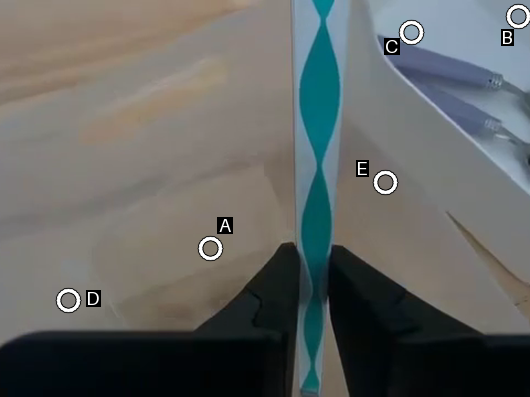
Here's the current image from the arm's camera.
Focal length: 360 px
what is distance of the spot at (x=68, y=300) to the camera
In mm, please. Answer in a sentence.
Measured from the camera, the spot at (x=68, y=300) is 160 millimetres away.
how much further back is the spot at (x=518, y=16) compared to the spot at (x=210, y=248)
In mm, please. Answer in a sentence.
The front-to-back separation from the spot at (x=210, y=248) back to the spot at (x=518, y=16) is 41 millimetres.
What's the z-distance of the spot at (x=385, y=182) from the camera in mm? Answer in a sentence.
The depth of the spot at (x=385, y=182) is 188 millimetres.
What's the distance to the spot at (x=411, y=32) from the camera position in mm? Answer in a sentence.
The camera sees the spot at (x=411, y=32) at a depth of 211 millimetres.
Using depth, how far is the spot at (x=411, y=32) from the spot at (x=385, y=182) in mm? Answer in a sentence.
The spot at (x=411, y=32) and the spot at (x=385, y=182) sit about 97 millimetres from each other.
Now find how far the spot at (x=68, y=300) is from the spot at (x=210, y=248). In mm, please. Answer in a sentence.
The 3D distance between the spot at (x=210, y=248) and the spot at (x=68, y=300) comes to 65 millimetres.
